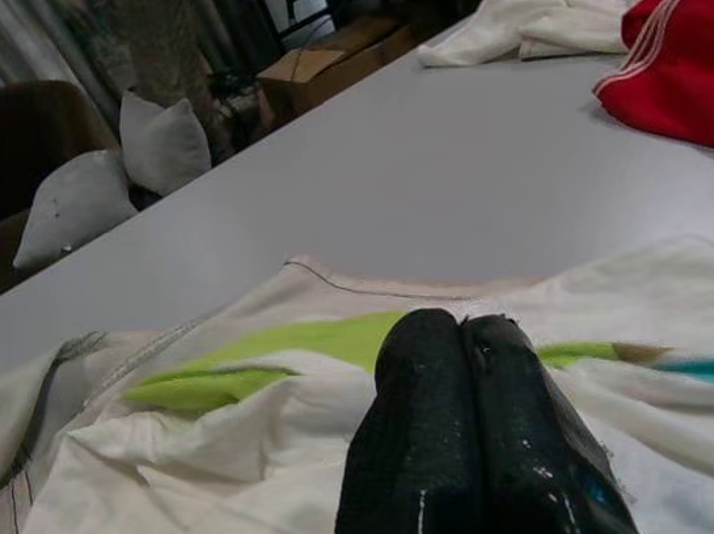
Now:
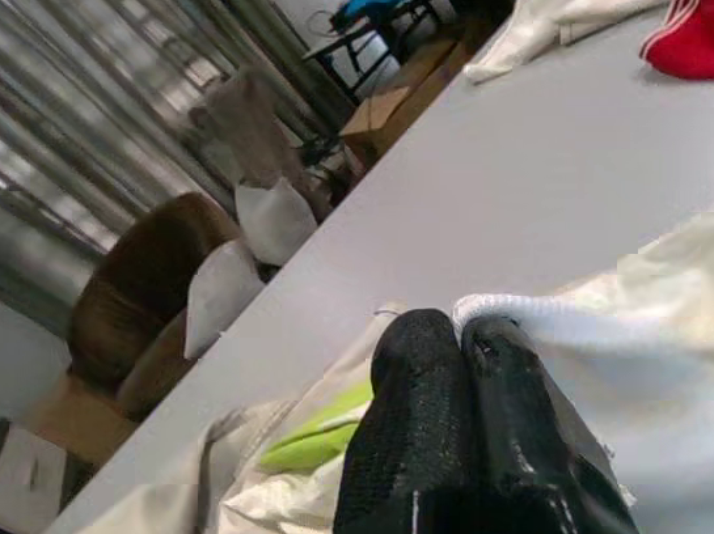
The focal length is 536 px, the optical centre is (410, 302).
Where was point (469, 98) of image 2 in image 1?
[415, 79]
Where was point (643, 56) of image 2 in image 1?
[596, 93]
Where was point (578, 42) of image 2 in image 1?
[535, 60]
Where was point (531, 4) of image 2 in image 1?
[495, 11]
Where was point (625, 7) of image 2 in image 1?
[586, 43]
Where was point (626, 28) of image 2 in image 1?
[583, 62]
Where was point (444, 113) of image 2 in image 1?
[386, 85]
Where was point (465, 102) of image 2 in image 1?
[410, 82]
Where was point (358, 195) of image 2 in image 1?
[276, 140]
